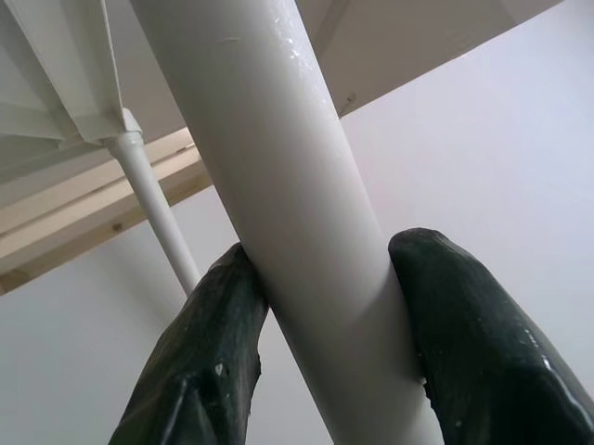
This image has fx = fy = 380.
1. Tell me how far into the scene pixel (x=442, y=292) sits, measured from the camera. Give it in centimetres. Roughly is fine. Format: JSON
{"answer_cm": 7}
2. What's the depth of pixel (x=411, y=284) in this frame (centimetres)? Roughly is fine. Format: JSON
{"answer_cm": 7}
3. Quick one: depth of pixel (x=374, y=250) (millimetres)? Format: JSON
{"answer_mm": 78}
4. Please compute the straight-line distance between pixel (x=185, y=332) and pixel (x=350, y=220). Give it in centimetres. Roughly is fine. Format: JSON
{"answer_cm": 4}
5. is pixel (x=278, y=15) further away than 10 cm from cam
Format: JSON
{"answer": false}
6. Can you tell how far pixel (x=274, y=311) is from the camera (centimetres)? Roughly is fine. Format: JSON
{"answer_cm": 9}
